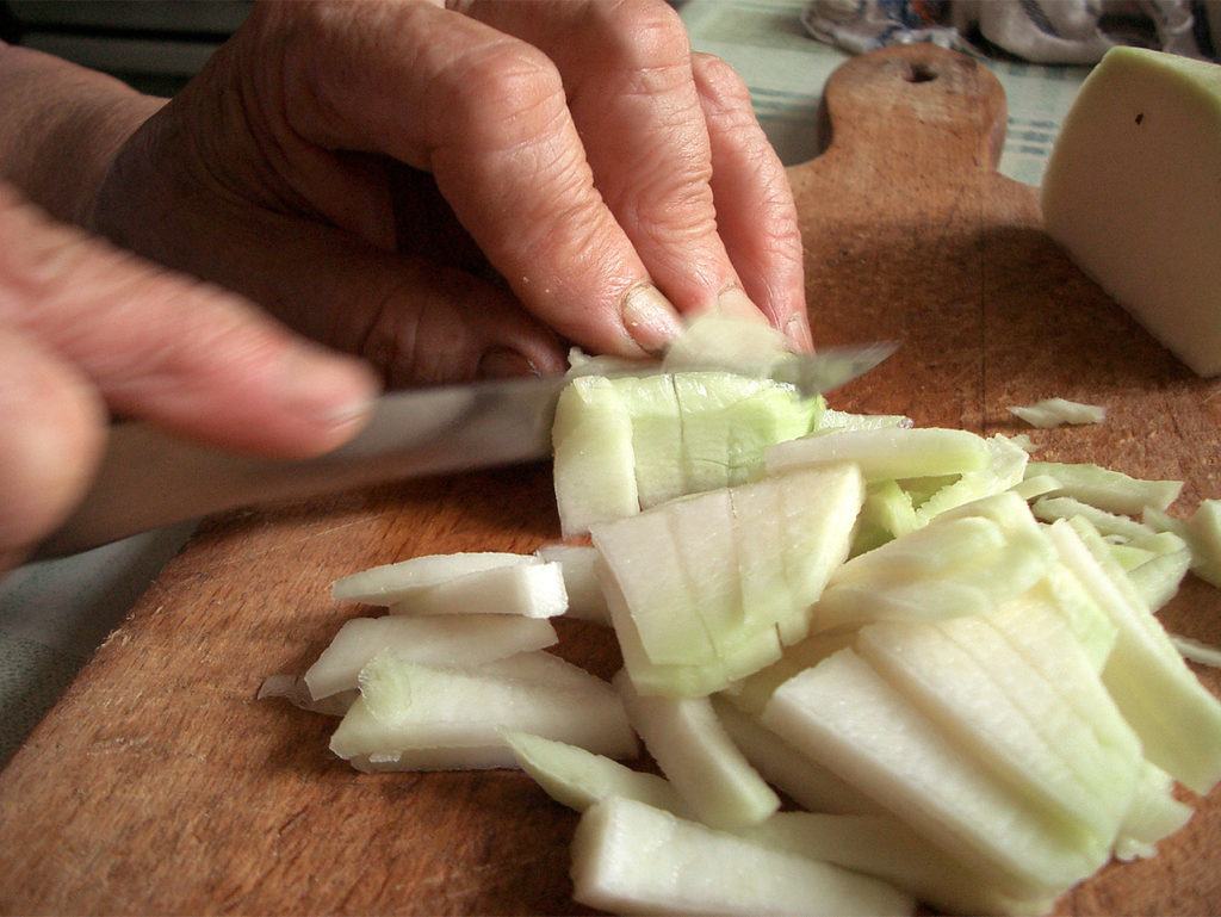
Question: For a two-finger grasp, how wide is the white vegetable strip at [923, 776] (cm)?
Answer: 1.1 centimeters

Question: how long is the white vegetable strip at [923, 776]
(Unit: cm)
Answer: 4.3 centimeters

Question: What's the physical length of the small vegetable scrap at [1059, 413] (cm)?
Answer: 1.7 centimeters

Question: Please give distance of the white vegetable strip at [923, 776] from the kitchen knife at [378, 453]. (Unit: cm)
Answer: 9.1 centimeters

